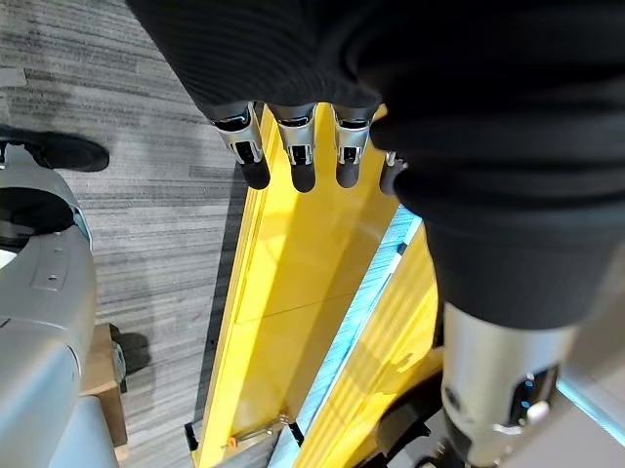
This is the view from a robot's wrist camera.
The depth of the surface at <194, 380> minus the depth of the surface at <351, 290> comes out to 7.6 in.
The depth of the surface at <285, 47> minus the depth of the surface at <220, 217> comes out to -33.5 in.
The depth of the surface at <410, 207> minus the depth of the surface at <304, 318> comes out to -38.2 in.
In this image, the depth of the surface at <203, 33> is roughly 2.6 in.
